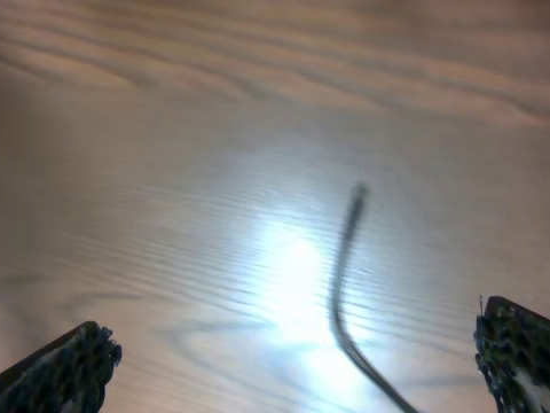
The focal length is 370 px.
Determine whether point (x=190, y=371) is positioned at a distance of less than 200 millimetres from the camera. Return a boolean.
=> False
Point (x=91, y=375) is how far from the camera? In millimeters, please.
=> Roughly 91 millimetres
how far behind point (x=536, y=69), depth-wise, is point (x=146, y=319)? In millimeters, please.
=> Roughly 132 millimetres
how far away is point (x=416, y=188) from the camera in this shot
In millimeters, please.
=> Roughly 251 millimetres
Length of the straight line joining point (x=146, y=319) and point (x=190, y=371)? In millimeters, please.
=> Roughly 65 millimetres
